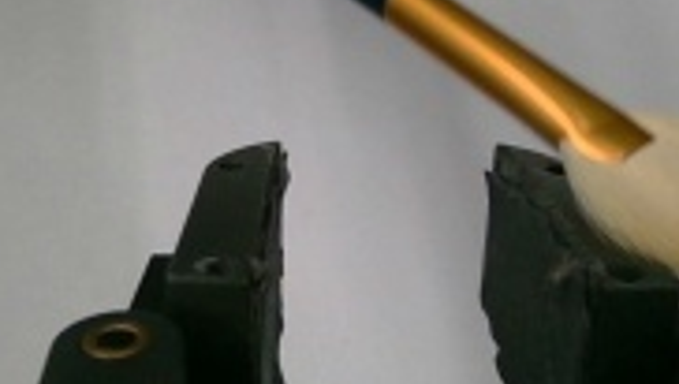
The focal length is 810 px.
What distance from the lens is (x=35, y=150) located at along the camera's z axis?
235 millimetres

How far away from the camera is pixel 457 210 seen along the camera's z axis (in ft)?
0.730

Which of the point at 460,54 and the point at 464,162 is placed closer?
the point at 460,54

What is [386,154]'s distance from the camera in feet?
0.751

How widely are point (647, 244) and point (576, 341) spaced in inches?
0.45

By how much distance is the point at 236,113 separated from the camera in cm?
23.6

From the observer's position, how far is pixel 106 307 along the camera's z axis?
0.218 metres

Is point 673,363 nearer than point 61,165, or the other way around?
point 673,363

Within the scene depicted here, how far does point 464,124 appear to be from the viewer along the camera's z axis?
0.231 metres

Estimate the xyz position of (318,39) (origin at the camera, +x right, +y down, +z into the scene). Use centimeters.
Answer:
(-0.6, -4.6, 24.2)

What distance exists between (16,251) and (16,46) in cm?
6.7

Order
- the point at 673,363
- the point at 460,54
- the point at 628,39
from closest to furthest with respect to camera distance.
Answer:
the point at 673,363
the point at 460,54
the point at 628,39

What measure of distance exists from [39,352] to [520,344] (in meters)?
0.162

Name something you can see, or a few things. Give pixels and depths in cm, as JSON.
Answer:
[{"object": "brush", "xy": [486, 68], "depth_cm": 8.1}]

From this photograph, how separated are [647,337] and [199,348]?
4.0 cm

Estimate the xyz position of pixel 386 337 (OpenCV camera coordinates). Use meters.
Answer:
(0.012, 0.037, 0.212)

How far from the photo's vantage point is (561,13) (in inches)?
9.51

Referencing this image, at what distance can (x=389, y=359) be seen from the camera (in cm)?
21.0
